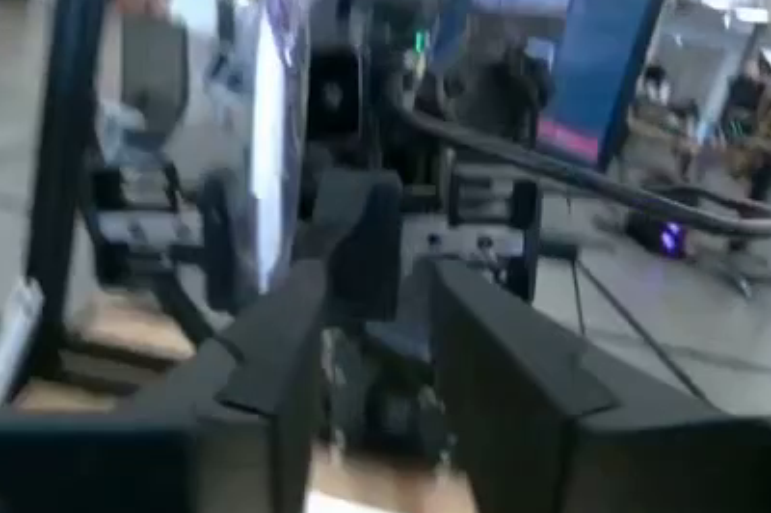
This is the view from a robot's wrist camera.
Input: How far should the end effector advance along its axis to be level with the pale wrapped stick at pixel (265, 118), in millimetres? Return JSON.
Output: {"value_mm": 69}
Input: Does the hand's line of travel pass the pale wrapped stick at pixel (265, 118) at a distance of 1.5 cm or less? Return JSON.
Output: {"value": false}
